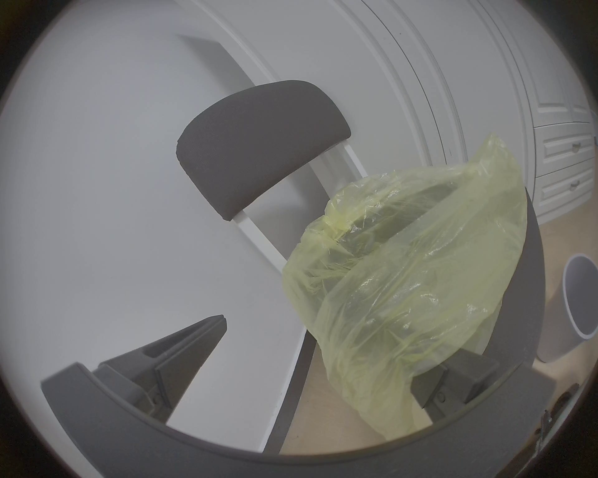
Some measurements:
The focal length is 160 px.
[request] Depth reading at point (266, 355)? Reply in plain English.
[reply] About 0.444 m.
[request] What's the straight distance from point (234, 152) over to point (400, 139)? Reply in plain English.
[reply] Approximately 0.427 m.
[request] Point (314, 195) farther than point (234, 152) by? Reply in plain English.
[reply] By about 0.542 m.
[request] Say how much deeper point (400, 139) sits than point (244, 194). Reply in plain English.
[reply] Point (400, 139) is 0.095 m farther back.
